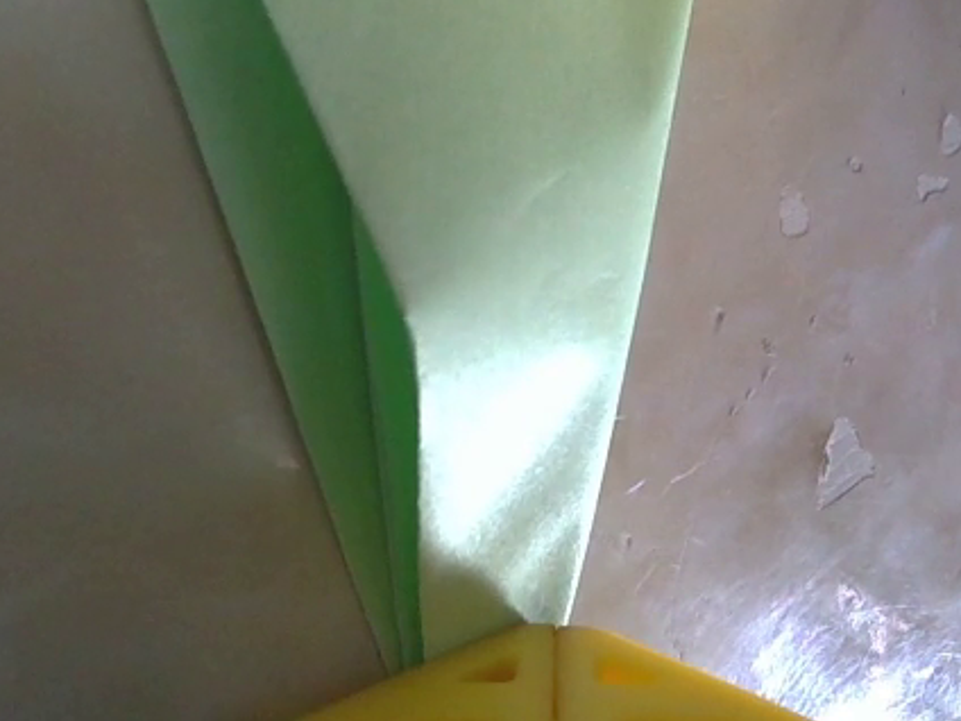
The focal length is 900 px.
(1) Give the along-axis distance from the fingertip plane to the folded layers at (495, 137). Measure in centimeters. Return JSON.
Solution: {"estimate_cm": 1.0}
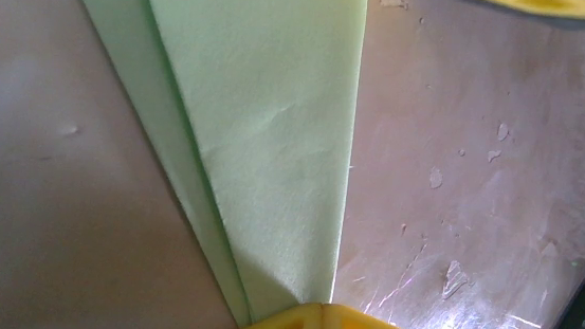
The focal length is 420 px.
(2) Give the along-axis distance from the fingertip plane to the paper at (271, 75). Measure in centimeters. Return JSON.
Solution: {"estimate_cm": 0.7}
